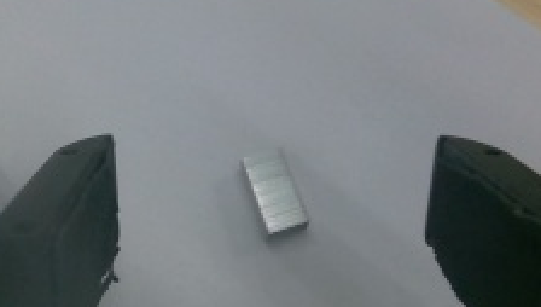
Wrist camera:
pixel <245, 25> camera distance (mm): 181
distance from camera to the staple strip (mm): 150
